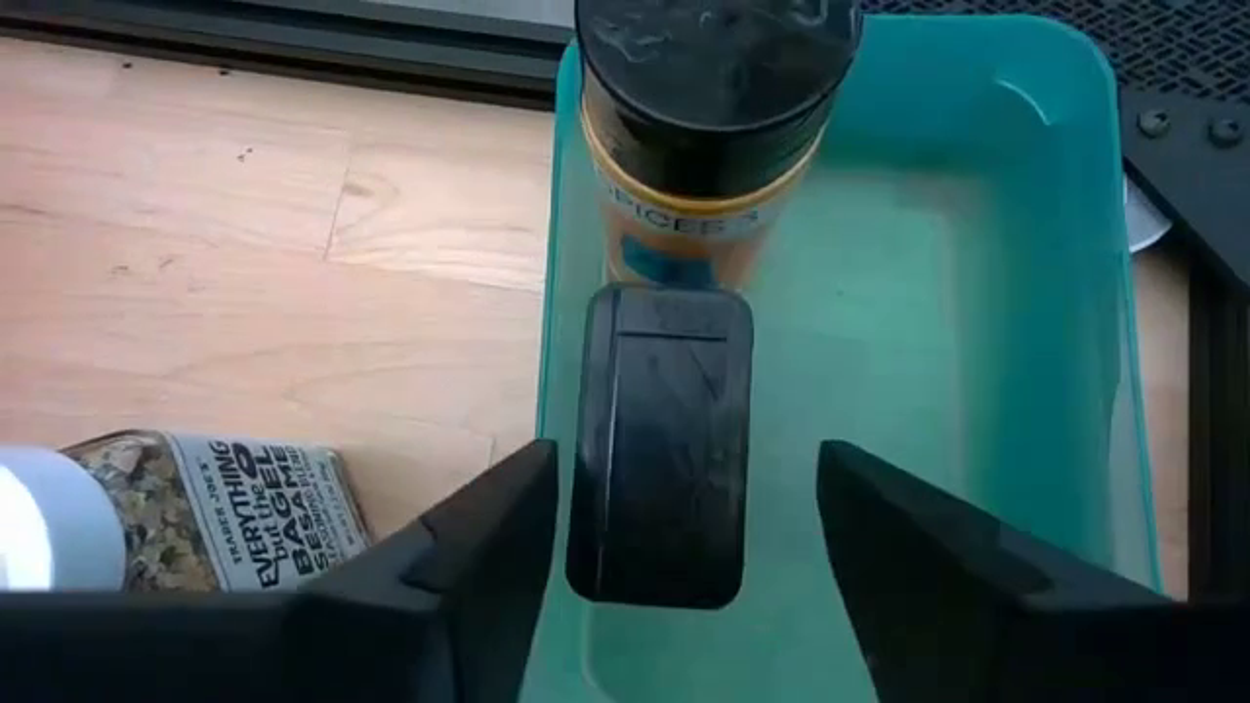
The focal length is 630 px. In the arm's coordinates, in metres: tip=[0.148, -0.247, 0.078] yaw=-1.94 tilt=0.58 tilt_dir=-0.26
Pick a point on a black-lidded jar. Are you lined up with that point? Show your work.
Black-lidded jar: at (713, 75)
Going straight down, the gripper lands at: (689, 461)
Error right in the image ~ 0.005 m
Error up in the image ~ 0.054 m
Image right, in the arm's axes = (cos(yaw), sin(yaw)) = (cos(-1.94), sin(-1.94)) = (-0.361, -0.933)
Image up, in the arm's axes = (-sin(yaw), cos(yaw)) = (0.933, -0.361)
Move = error right * image right + error up * image up = 0.005 * (-0.361, -0.933) + 0.054 * (0.933, -0.361) = (0.049, -0.024) m
Goal = tip + move = (0.148, -0.247) + (0.049, -0.024) = (0.197, -0.271) m
Distance to move = sqrt(0.049**2 + (-0.024)**2) = 0.055 m
Lined up (within 0.02 m)? 0.055 >= 0.02, so no
